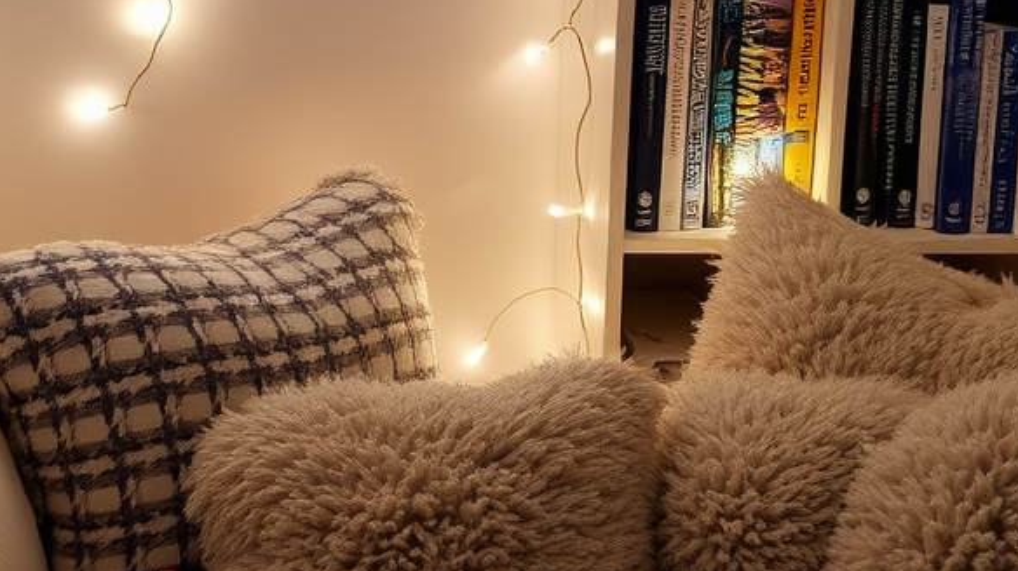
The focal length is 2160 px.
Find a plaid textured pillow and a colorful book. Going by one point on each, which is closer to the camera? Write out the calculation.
Plaid textured pillow: pixel (180, 357), depth ≈ 184.2 cm
Colorful book: pixel (722, 82), depth ≈ 211.6 cm
Comparison: 184.2 < 211.6
Closer to the camera: plaid textured pillow
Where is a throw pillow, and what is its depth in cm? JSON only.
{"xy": [447, 550], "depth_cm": 169.8}
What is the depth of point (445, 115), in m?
2.305
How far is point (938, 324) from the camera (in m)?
1.864
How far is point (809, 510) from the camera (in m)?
1.724
